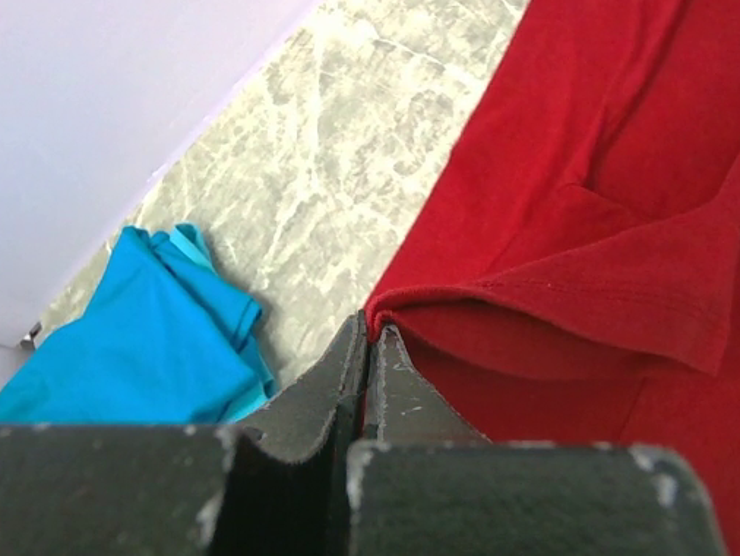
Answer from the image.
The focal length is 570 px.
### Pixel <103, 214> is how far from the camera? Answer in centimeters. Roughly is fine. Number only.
58

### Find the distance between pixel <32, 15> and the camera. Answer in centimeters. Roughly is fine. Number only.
43

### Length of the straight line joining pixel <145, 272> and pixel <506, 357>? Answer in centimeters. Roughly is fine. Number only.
37

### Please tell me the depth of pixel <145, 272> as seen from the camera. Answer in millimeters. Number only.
477

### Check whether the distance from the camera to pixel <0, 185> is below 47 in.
Yes

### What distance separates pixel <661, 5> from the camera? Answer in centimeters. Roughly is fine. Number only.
35

